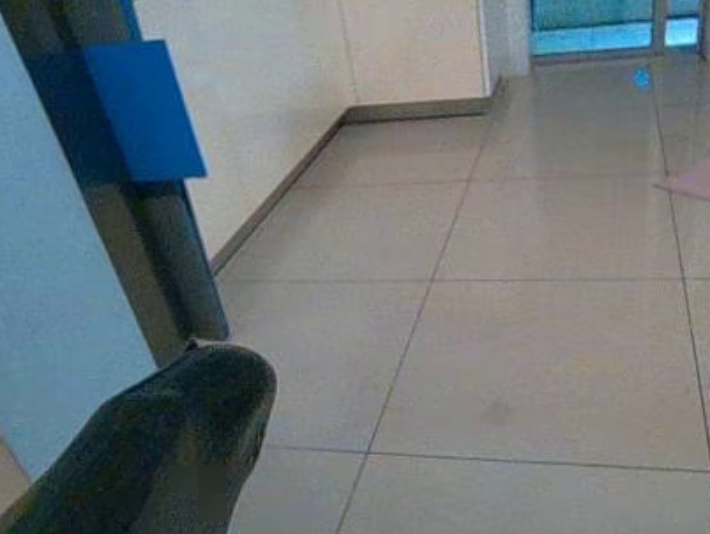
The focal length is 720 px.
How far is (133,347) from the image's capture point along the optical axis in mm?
556

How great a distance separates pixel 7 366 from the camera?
434 millimetres

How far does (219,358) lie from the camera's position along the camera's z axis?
99 millimetres

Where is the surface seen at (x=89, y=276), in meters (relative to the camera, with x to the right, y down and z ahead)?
(-0.181, 0.008, 0.516)

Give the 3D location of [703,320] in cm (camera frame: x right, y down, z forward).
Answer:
(61.7, 9.4, 122.5)

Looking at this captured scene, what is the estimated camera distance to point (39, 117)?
486 mm

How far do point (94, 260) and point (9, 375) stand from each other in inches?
4.42

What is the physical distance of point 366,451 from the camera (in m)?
1.124

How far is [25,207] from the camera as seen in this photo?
0.464m

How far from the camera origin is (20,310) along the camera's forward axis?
0.449m

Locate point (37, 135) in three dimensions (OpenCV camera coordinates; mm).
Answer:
(-197, -81, 482)

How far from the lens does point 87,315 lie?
50.9 cm

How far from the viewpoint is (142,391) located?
0.084 meters
